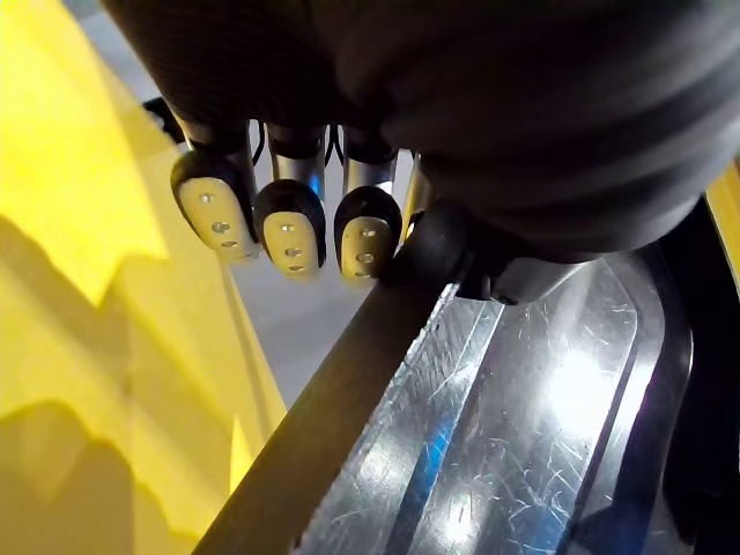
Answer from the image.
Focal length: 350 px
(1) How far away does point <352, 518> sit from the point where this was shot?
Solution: It's roughly 11.2 centimeters from the lens.
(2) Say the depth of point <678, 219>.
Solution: The camera is 6.1 centimeters from point <678, 219>.
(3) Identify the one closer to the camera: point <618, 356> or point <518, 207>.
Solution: I'd say point <518, 207>.
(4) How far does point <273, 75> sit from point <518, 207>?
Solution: They're about 4.9 centimeters apart.
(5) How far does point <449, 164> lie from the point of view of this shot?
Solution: Close to 6.2 centimeters.
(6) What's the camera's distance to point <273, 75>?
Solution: The camera is 6.2 centimeters from point <273, 75>.
